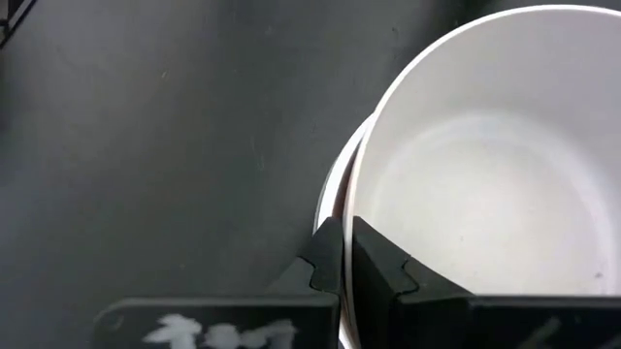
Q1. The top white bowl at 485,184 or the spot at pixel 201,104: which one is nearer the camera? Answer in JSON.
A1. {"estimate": "top white bowl at 485,184"}

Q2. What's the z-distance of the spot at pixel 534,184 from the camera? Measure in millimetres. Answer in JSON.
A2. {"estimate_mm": 147}

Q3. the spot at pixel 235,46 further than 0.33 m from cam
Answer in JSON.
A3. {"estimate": false}

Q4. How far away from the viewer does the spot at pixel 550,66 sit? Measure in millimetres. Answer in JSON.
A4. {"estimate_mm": 125}

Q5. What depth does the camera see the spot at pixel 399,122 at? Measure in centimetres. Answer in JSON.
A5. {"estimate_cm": 12.5}

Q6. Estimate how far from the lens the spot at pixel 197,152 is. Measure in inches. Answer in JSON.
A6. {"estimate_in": 9.2}

